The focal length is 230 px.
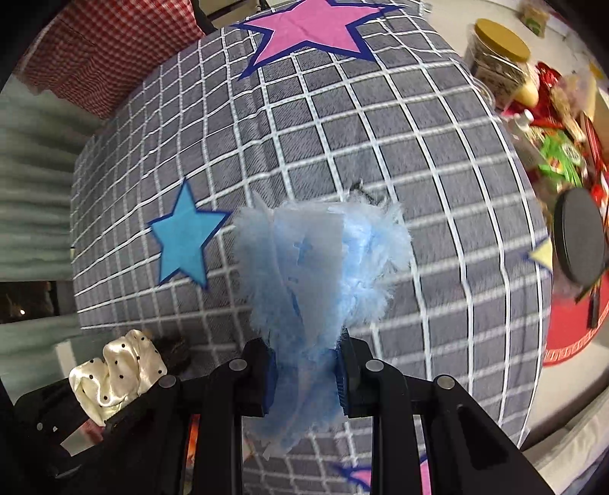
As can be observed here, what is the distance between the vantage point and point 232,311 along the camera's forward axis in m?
0.22

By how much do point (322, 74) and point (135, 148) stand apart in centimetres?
30.4

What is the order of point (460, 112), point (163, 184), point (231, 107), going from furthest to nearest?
point (163, 184) → point (231, 107) → point (460, 112)

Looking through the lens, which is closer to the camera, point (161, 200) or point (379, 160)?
point (379, 160)

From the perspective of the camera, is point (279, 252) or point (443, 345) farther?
point (443, 345)

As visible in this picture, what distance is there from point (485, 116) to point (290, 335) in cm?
25.1

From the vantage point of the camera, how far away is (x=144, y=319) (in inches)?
10.35

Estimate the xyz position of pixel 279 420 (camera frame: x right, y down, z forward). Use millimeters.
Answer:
(-13, 77, 93)

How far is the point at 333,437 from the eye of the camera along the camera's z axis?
0.640 ft

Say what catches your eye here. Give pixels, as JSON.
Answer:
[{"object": "black round disc", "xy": [578, 236]}, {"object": "yellow-lidded jar", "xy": [499, 50]}, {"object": "scrunchie", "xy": [117, 373]}]

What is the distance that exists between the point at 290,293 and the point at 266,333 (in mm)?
22

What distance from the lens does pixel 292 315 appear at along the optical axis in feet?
0.28

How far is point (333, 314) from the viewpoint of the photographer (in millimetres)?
81

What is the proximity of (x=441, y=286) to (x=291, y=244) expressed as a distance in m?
0.15

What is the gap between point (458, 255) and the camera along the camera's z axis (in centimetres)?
16.5

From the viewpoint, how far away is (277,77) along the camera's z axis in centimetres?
20.5

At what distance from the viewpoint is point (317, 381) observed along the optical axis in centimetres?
8.9

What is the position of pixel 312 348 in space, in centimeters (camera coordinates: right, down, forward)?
(0.2, 3.3, 8.4)
